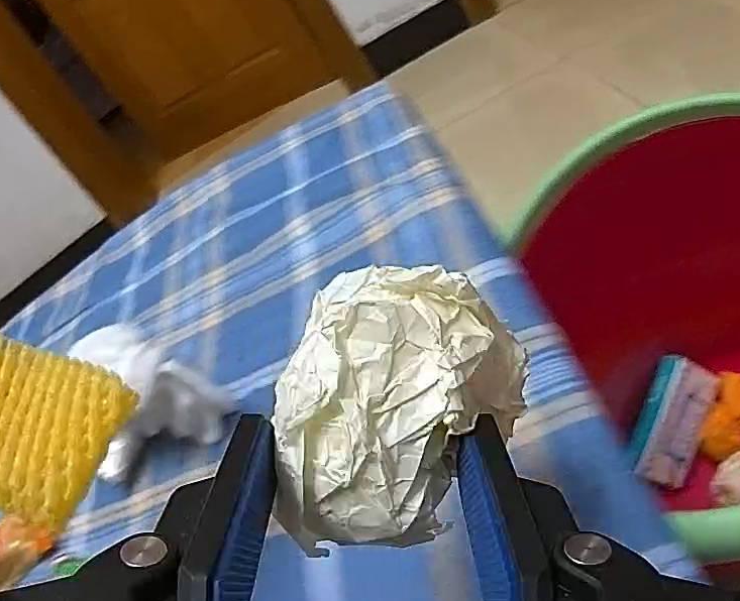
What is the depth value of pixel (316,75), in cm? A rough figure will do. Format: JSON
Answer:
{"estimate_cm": 203}
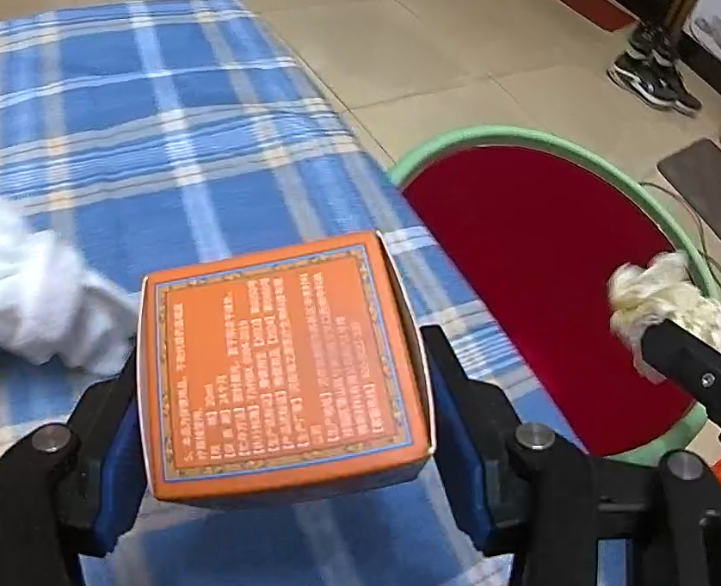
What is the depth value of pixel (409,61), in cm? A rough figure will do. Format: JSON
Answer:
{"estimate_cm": 136}
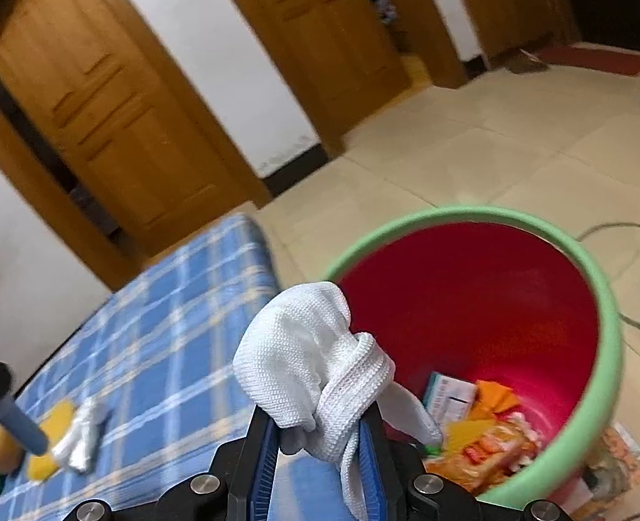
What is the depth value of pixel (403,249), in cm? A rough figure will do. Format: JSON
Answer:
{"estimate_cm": 32}
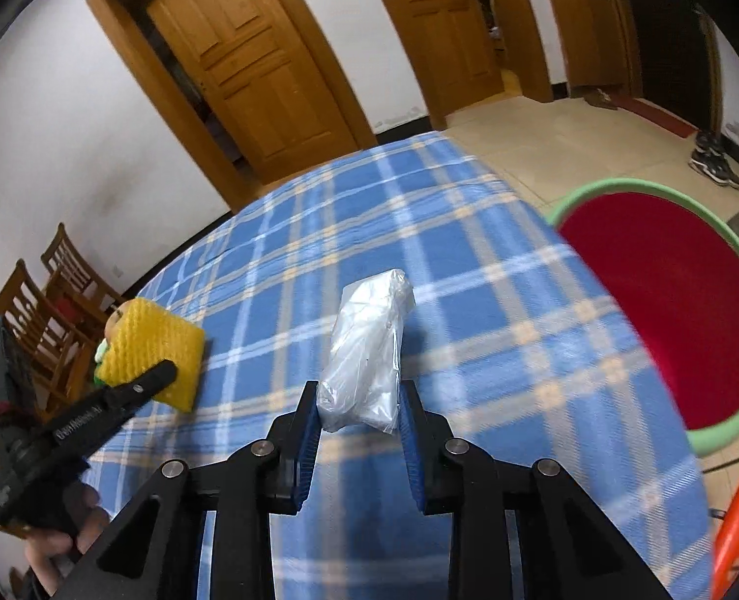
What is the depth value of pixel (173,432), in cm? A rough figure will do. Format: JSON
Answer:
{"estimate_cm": 19}
